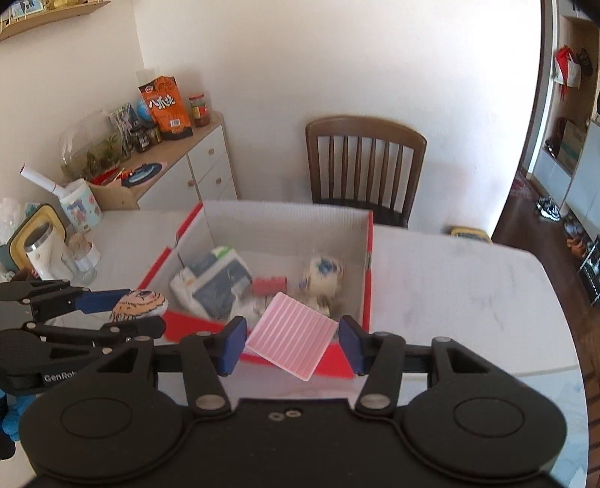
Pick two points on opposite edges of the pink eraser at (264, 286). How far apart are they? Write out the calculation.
Real size ≈ 5.3 cm
Edge pixels: (252, 287), (286, 285)
Size in the image = √((286 - 252)² + (287 - 285)²) = 34 px
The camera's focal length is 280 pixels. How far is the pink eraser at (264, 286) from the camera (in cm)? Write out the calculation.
Distance = focal length × real size / size in the image = 280 × 5.3 / 34 = 43.6 cm
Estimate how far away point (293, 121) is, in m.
1.032
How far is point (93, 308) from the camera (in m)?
0.199
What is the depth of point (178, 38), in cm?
81.8
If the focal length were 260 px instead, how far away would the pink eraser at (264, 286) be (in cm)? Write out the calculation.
Distance = focal length × real size / size in the image = 260 × 5.3 / 34 = 40.5 cm
